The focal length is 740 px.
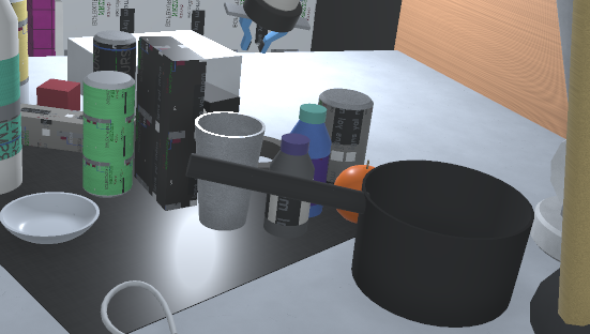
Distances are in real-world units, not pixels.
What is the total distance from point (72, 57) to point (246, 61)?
35.9 centimetres

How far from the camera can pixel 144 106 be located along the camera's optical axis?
2.743ft

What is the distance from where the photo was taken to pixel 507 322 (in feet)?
2.281

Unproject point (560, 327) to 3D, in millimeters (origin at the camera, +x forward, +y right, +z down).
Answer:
(501, 183, 111)

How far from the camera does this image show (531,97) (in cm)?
124.8

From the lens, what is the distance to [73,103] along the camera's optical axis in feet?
3.406

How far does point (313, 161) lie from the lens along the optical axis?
81.4 centimetres

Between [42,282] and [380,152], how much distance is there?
0.520m

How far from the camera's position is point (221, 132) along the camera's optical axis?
2.657 feet

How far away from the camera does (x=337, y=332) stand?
657mm

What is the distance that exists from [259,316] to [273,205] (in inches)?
5.95

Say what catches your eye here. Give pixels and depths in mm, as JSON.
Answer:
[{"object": "block", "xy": [59, 94], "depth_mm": 1016}, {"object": "bowl", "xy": [49, 216], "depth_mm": 780}, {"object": "bottle", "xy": [283, 210], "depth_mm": 784}]

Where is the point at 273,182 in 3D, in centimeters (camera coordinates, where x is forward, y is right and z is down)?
(67.7, -1.9, 1.4)

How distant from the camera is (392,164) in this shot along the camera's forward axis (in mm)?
775
